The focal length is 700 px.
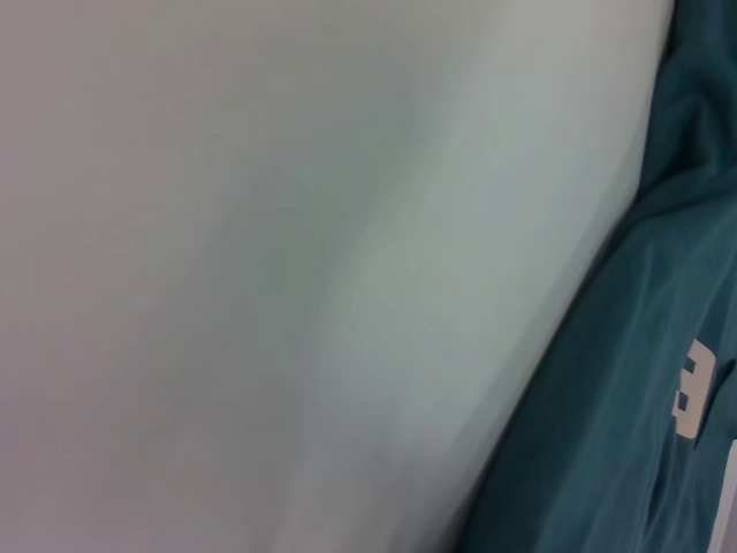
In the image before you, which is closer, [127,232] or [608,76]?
[127,232]

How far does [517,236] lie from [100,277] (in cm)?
12.0

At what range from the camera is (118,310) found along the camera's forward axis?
0.088 metres

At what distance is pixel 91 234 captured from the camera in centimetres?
8.3

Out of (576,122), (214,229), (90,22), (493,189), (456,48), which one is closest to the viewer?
(90,22)

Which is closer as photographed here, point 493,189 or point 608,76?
point 493,189

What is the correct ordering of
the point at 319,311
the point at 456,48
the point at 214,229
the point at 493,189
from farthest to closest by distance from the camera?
the point at 493,189 > the point at 456,48 > the point at 319,311 > the point at 214,229

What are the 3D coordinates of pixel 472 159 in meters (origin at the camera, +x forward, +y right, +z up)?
(0.154, 0.025, 0.027)

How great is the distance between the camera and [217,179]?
0.097 m

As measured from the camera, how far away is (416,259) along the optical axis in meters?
0.143

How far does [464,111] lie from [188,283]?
0.077 m

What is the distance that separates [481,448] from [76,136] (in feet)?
0.466

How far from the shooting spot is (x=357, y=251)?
0.414ft

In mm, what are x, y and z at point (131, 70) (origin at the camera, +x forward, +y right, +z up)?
(83, -27, 25)

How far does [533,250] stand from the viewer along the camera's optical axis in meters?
0.191

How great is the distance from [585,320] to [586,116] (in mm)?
63

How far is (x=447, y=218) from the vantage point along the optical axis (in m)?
0.150

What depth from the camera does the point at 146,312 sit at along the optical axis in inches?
3.60

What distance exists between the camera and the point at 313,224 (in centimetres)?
11.5

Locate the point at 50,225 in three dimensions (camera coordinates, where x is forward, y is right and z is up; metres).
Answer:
(0.079, -0.034, 0.006)

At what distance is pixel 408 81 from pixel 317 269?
4.0 centimetres

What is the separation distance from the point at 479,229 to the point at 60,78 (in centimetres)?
10.6
